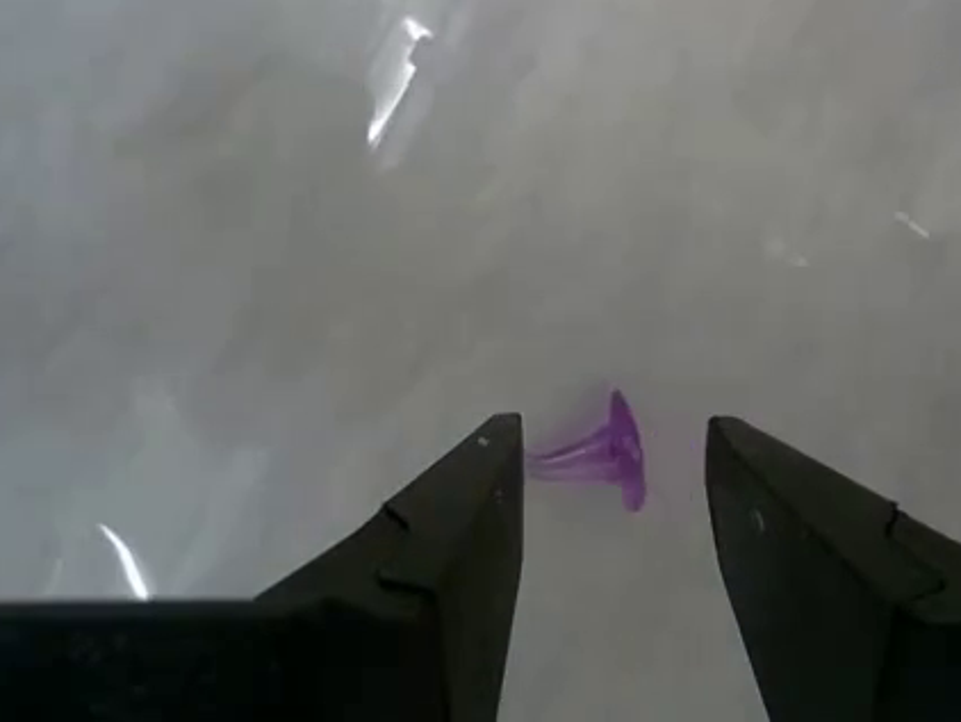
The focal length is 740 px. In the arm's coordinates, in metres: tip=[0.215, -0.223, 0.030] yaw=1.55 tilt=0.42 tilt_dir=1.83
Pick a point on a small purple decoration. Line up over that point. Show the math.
Small purple decoration: at (602, 458)
Where the gripper would land: (533, 382)
Offset right in the image ≈ 0.014 m
Offset up in the image ≈ -0.018 m
Image right, in the arm's axes = (cos(yaw), sin(yaw)) = (cos(1.55), sin(1.55)) = (0.021, 1.000)
Image up, in the arm's axes = (-sin(yaw), cos(yaw)) = (-1.000, 0.021)
Move = offset right × image right + offset up × image up = 0.014 × (0.021, 1.000) + (-0.018) × (-1.000, 0.021) = (0.018, 0.014) m
New position = tip + move = (0.215, -0.223) + (0.018, 0.014) = (0.233, -0.209) m
Length of the move = √(0.018² + 0.014²) = 0.023 m
Lined up before moving (within 0.02 m)? 0.023 ≥ 0.02, so no
